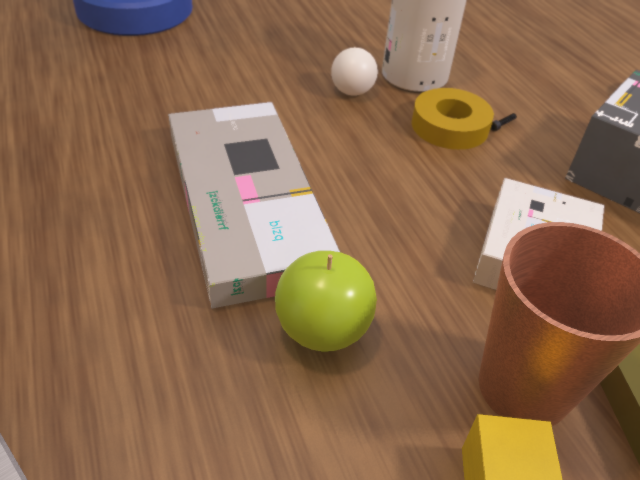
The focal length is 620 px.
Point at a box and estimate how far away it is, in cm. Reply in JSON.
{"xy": [245, 199], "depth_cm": 43.6}
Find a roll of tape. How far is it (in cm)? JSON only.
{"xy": [451, 128], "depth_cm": 52.3}
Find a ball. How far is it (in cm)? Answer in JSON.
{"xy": [354, 71], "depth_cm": 55.6}
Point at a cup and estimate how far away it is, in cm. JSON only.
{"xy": [576, 296], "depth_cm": 34.5}
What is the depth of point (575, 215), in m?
0.436
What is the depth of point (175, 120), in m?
0.499
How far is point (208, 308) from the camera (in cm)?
39.5
